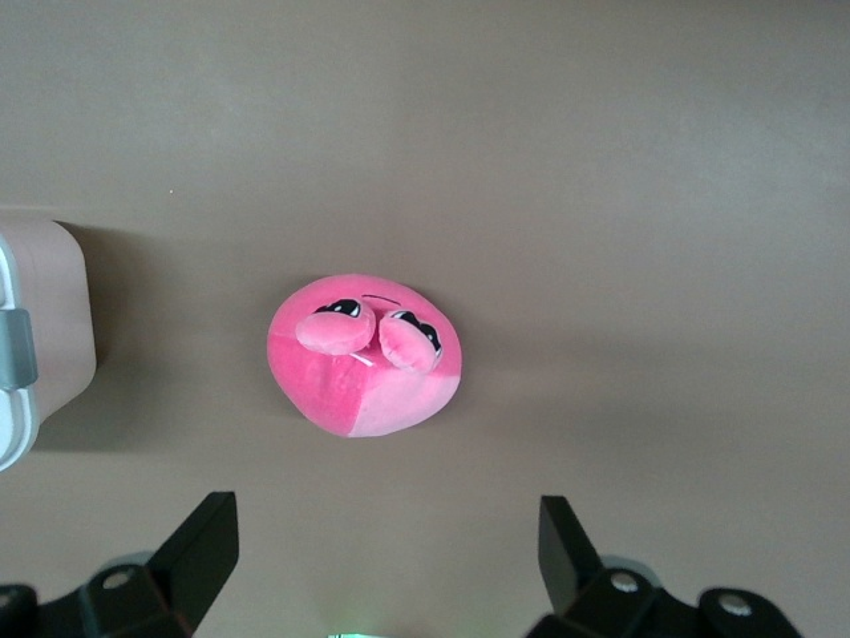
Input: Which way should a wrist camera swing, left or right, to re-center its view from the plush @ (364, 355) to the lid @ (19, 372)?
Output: Left
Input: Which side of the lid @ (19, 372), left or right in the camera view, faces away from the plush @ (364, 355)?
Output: Left
